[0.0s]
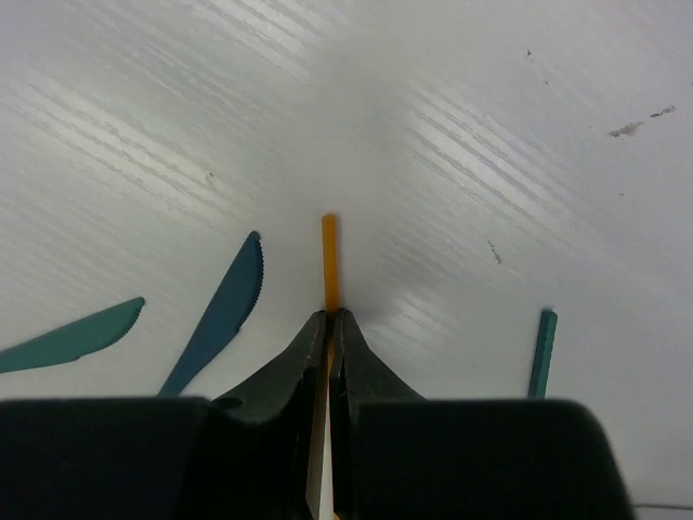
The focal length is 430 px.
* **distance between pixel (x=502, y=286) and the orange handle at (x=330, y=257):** 6.0 centimeters.
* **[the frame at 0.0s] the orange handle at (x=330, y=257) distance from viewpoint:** 14.3 centimeters.
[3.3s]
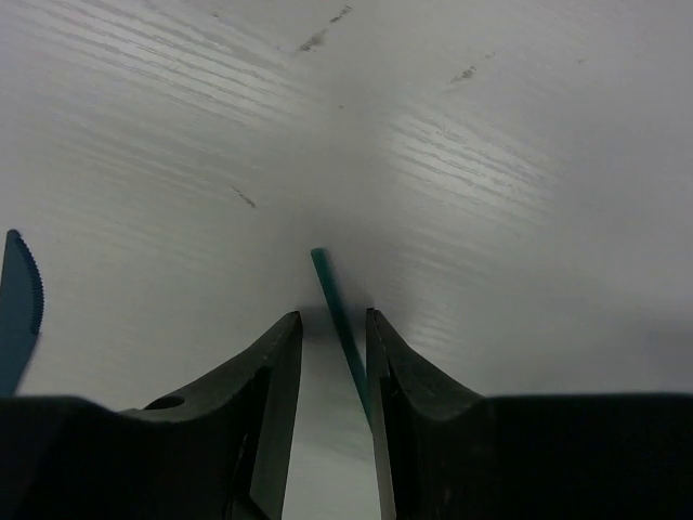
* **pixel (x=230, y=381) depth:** 8.4 centimeters.
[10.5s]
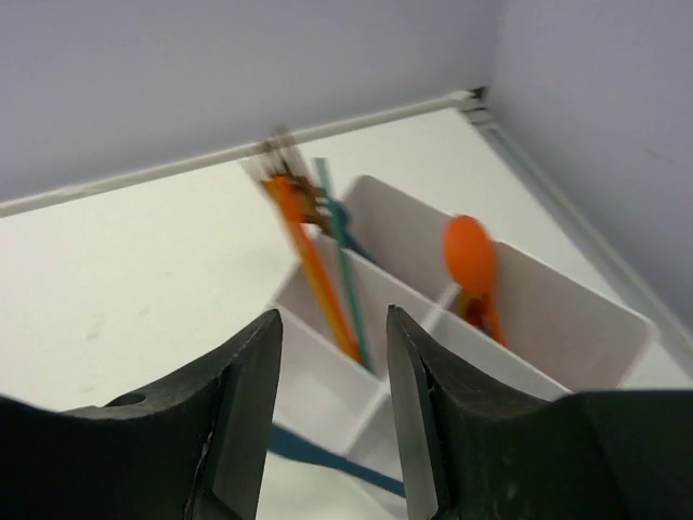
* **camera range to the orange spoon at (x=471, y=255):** 22.2 centimeters.
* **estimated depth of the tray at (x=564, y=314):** 23.9 centimeters.
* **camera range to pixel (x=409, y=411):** 8.5 centimeters.
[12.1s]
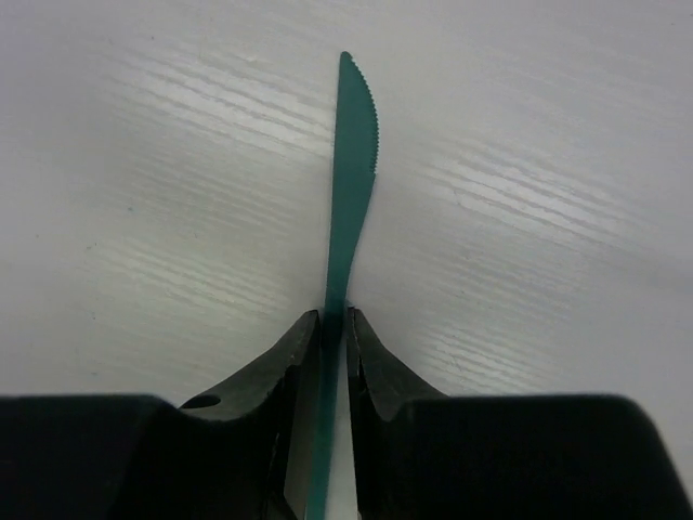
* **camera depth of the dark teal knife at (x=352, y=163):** 13.8 centimeters.
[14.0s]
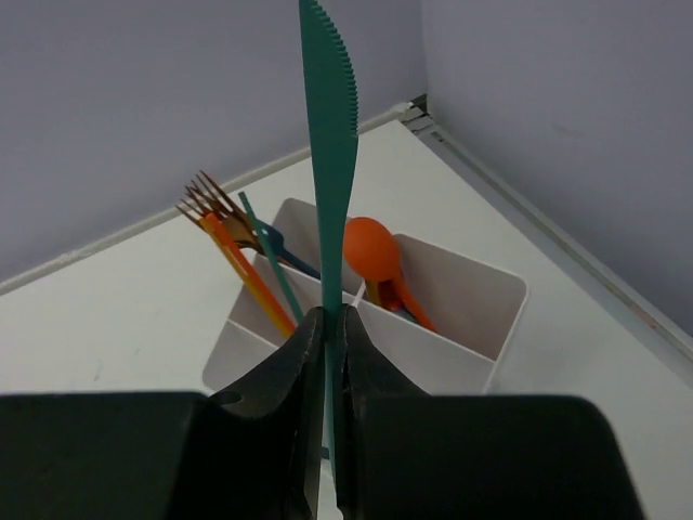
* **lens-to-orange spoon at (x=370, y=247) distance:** 26.7 centimeters.
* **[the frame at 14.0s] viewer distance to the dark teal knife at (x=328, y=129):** 11.9 centimeters.
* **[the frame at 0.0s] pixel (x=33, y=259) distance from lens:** 14.8 centimeters.
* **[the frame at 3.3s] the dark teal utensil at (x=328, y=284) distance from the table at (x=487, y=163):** 6.6 centimeters.
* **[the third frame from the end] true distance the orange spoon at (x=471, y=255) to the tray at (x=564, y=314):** 6.8 centimeters.
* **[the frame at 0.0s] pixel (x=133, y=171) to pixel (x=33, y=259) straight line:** 5.2 centimeters.
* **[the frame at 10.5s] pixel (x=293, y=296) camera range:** 28.1 centimeters.
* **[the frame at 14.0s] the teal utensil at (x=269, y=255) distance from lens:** 31.8 centimeters.
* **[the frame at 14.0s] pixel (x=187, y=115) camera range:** 53.1 centimeters.
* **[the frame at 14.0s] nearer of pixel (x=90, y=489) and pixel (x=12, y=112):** Pixel (x=90, y=489).
